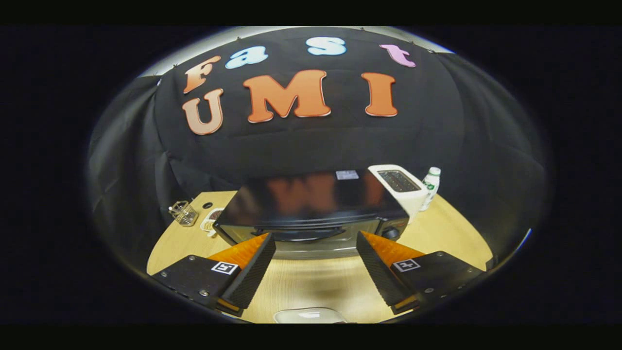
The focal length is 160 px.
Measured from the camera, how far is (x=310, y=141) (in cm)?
77.9

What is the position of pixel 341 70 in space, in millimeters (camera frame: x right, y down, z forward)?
(129, -606, 572)

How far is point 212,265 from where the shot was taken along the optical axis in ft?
0.230

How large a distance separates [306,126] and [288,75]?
1.063 feet

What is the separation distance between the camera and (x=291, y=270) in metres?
0.342

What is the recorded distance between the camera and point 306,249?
33.8 cm

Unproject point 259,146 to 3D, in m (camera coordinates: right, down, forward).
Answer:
(-0.299, -0.215, 0.802)

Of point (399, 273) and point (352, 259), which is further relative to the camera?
point (352, 259)

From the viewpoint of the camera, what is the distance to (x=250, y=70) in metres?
0.563

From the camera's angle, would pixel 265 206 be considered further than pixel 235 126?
No

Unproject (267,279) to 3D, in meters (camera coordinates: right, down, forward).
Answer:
(-0.120, 0.284, 0.314)

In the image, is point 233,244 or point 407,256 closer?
point 407,256

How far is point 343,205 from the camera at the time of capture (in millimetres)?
294

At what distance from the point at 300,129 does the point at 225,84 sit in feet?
1.758

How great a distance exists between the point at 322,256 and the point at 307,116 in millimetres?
676

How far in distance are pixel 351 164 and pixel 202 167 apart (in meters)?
0.963

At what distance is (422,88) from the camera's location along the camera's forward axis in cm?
56.8

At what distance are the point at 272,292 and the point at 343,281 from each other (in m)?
0.171

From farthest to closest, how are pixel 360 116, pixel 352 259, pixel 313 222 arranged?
pixel 360 116 → pixel 352 259 → pixel 313 222

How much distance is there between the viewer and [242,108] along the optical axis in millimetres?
683

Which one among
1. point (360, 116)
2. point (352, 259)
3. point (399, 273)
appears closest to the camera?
point (399, 273)

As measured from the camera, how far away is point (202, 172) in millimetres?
908

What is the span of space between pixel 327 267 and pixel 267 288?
16.5 cm
